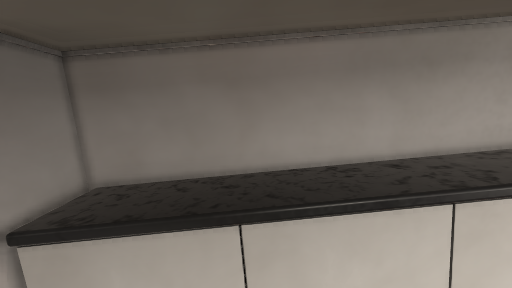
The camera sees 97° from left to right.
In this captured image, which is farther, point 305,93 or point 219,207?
point 305,93

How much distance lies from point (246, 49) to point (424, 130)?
806 mm

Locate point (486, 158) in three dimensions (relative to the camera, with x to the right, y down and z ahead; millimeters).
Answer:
(869, 55, 853)

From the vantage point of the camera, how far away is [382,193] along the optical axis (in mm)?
622

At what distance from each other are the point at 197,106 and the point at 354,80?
635 mm

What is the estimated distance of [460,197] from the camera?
60.5cm

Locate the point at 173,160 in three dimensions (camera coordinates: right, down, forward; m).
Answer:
(-0.338, 0.068, 0.926)

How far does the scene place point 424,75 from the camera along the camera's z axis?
35.92 inches

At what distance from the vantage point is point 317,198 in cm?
62.6

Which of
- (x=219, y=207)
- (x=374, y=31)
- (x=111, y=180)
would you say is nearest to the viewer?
(x=219, y=207)

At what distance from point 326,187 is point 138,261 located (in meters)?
0.57

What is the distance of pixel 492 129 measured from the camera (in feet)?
3.14

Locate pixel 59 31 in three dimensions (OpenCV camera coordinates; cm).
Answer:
(-57.5, -32.9, 66.2)

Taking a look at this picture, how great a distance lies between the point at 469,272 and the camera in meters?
0.65

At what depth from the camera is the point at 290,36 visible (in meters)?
0.86

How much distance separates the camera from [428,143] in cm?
95.6

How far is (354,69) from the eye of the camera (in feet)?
2.95

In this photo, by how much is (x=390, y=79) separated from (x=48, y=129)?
1271mm

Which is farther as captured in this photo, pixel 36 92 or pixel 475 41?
pixel 475 41

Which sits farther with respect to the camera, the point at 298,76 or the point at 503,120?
the point at 503,120

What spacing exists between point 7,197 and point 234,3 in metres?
0.81

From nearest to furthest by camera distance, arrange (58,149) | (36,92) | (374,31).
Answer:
(36,92) → (58,149) → (374,31)

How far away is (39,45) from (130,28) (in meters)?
0.34
